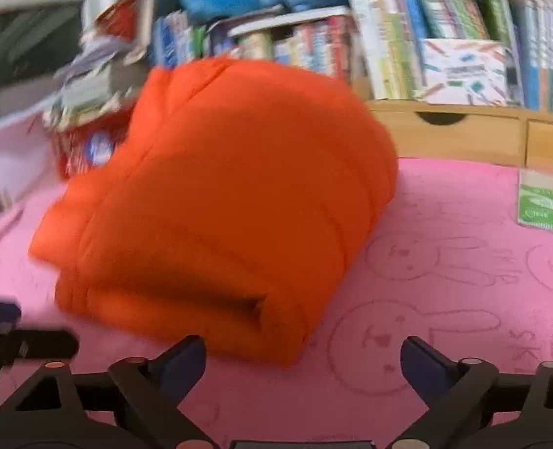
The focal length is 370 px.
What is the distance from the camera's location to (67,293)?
0.240 m

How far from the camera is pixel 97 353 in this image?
0.695 feet

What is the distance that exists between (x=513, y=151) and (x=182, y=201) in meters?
0.450

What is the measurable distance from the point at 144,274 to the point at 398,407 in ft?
0.465

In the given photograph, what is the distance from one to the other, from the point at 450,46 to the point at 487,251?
0.316 m

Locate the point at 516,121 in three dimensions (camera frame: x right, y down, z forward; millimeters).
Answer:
(323, -149, 410)

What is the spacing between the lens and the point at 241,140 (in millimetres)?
226

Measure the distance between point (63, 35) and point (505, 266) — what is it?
3.617 ft

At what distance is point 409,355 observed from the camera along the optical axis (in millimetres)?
112

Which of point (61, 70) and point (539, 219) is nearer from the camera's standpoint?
point (539, 219)

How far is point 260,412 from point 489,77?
1.593 ft

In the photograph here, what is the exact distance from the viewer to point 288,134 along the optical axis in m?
0.239

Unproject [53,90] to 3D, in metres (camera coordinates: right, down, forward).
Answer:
(-0.589, -0.362, 0.790)

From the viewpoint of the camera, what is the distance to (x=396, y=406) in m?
0.151

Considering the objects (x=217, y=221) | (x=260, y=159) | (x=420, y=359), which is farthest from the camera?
(x=260, y=159)

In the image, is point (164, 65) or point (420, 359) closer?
point (420, 359)

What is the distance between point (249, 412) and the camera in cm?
16.1

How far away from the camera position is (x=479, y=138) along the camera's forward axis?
444mm

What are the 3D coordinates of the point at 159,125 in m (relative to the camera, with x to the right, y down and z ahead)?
(-0.090, -0.076, 0.265)

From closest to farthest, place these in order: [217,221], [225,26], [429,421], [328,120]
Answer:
[429,421] → [217,221] → [328,120] → [225,26]

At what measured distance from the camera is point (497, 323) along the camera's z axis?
0.612 feet
